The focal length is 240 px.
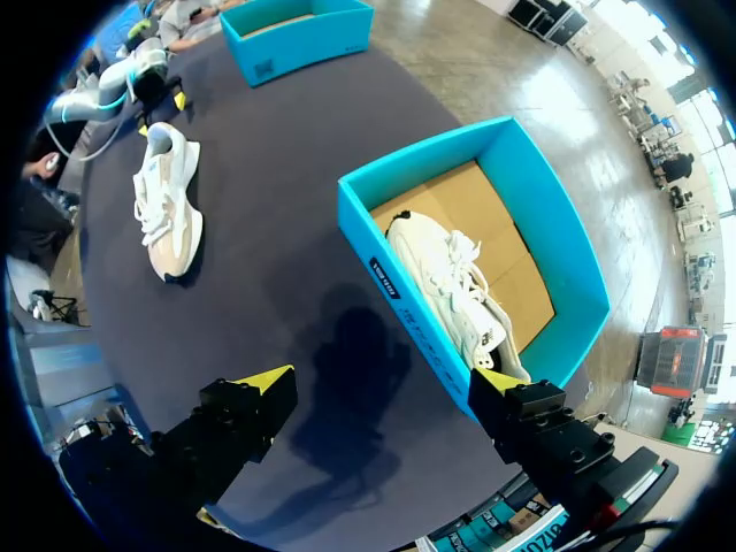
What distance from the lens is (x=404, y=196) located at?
37.0cm

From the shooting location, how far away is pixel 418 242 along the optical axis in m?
0.297

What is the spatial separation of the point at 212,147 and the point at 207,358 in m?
0.383

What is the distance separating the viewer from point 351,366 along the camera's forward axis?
0.342 metres

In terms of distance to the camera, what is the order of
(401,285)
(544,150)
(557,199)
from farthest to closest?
1. (544,150)
2. (557,199)
3. (401,285)

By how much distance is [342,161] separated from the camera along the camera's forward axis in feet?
1.190

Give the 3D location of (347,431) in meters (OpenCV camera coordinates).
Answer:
(-0.059, 0.238, 0.332)

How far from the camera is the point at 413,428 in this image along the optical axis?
0.350m

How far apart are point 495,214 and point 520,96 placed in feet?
7.491

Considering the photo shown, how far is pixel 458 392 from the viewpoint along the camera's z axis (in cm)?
29.6

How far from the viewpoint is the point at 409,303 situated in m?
0.247

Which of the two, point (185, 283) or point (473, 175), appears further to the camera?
point (473, 175)

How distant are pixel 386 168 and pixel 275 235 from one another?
0.656ft

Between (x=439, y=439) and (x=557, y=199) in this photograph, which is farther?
(x=439, y=439)

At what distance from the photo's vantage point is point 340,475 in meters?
0.321

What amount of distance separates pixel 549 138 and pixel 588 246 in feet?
6.948

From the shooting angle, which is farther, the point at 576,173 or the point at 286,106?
the point at 576,173

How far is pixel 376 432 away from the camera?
1.114ft

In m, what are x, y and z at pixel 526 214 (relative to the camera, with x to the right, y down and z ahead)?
(0.253, -0.122, 0.368)

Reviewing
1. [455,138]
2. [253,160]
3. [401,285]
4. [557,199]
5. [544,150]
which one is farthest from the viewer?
[544,150]

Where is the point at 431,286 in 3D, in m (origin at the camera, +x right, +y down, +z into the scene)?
(0.056, 0.005, 0.286)

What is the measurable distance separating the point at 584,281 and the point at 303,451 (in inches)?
21.96

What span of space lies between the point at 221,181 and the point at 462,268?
41.2 cm
